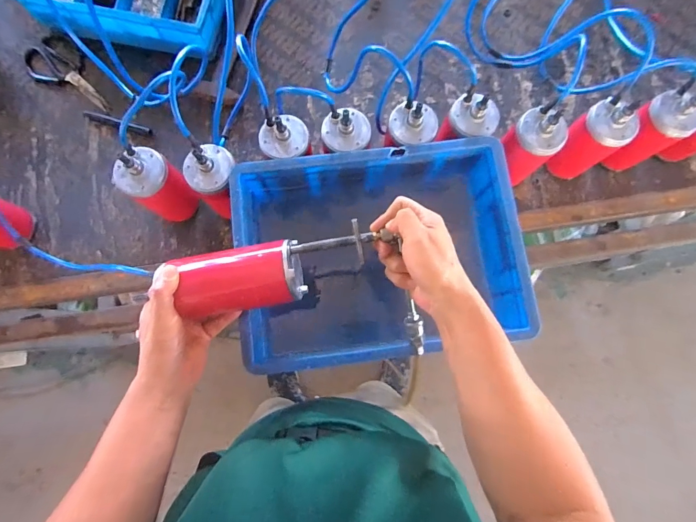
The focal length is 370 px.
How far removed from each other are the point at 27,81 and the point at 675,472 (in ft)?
7.22

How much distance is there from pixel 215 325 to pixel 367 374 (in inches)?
35.94

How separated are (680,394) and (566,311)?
0.53m

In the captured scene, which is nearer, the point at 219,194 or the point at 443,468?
the point at 443,468

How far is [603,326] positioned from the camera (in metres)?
1.43

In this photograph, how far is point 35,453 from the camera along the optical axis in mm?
1379

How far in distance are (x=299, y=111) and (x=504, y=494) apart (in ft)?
2.17

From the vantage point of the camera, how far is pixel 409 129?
54.2 cm

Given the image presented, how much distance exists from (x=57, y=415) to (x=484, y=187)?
5.422ft

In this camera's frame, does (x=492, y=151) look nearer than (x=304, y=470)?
No

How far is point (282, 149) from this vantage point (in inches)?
21.13

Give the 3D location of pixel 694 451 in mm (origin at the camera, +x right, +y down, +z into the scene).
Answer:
(1329, 732, 1409)

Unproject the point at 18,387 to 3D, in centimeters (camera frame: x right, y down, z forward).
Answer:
(-124.2, 47.6, 138.5)

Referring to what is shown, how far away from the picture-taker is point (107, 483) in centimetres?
35.1

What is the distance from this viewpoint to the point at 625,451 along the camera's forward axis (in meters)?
1.37

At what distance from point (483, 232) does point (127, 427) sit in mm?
545

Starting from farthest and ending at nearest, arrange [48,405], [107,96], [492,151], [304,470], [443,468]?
[48,405], [107,96], [492,151], [443,468], [304,470]

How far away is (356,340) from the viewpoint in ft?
2.26

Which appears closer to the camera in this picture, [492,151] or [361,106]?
[492,151]

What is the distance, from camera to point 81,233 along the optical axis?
2.153 ft

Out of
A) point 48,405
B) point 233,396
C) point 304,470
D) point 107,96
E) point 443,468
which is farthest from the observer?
point 48,405

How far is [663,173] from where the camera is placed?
0.68m

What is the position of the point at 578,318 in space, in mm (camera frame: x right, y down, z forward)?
(899, 225, 1436)
